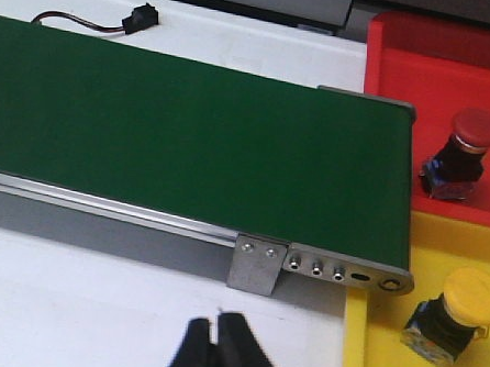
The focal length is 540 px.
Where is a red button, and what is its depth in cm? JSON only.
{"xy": [477, 126], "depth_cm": 40.0}
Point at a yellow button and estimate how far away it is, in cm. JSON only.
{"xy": [475, 297], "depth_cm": 31.8}
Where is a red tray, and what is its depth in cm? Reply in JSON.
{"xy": [441, 66], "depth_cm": 56.0}
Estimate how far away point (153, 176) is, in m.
0.36
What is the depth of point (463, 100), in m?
0.53
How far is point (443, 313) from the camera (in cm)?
33.3
